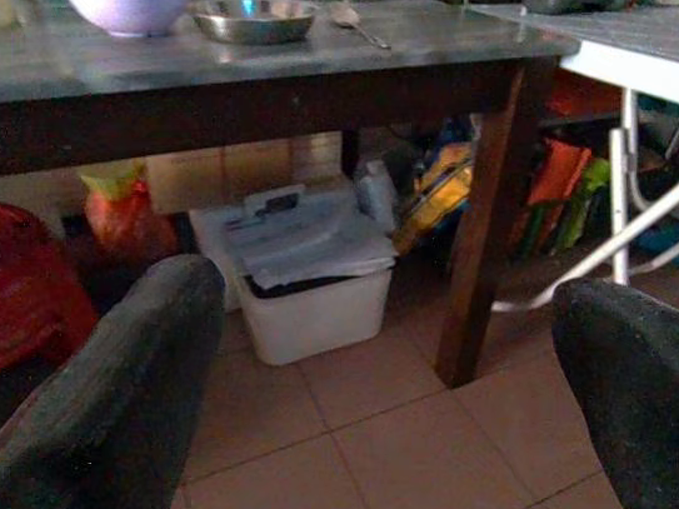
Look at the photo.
Tell me by how much the spot at column 279, row 385 is farther from the camera than the spot at column 60, row 83.
A: 1.738 meters B: 0.590 meters C: 2.982 meters D: 1.013 meters
B: 0.590 meters

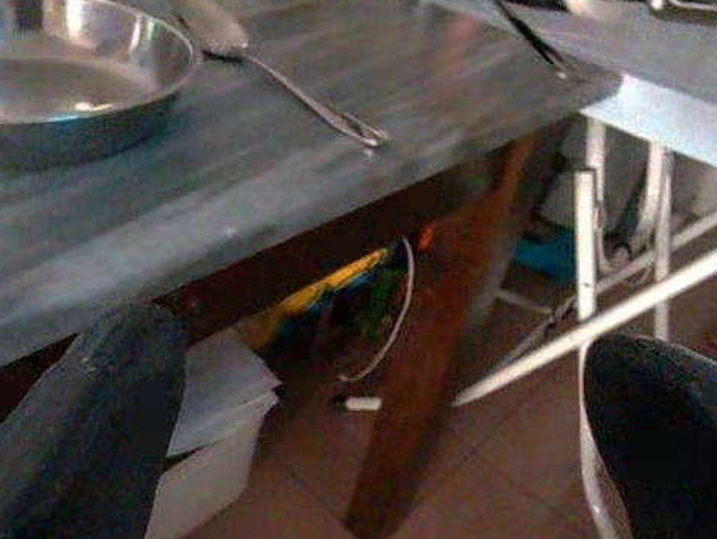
Tell me by how much the spot at column 553, row 510 is farther from the camera than the spot at column 417, row 74.
A: 0.301 meters B: 0.555 meters
B: 0.555 meters

